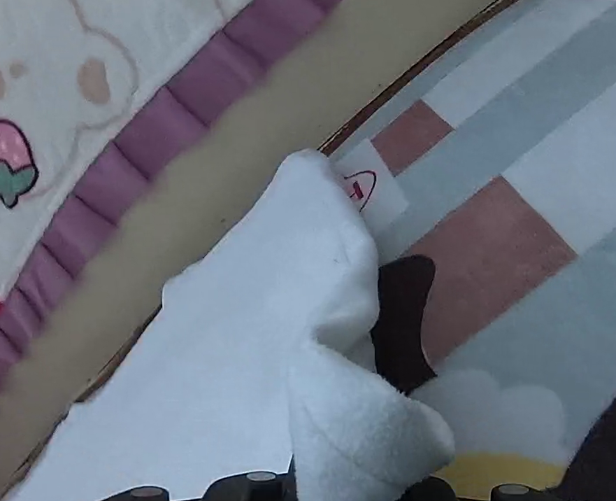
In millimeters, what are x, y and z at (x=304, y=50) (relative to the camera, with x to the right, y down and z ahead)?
(-3, -144, 357)

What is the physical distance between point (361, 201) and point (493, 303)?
0.134m

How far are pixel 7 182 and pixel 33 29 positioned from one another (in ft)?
0.423

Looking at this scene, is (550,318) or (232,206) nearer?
(550,318)

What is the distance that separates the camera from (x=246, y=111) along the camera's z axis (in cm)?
37.6

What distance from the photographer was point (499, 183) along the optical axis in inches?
8.77

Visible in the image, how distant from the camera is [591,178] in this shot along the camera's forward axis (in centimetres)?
18.4

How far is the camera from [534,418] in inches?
5.62

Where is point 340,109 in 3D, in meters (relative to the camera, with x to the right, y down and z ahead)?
(0.024, -0.107, 0.384)

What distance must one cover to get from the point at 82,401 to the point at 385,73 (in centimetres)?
41.2

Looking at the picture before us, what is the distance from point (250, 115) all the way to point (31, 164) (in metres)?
0.178

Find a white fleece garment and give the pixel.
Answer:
[256, 341]

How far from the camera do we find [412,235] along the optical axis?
247mm

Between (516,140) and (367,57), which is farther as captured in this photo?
(367,57)

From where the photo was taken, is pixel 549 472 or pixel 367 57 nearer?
pixel 549 472

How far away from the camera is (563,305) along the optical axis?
16.0 centimetres

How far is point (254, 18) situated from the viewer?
33.8 cm

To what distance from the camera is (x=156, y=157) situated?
38.4 centimetres
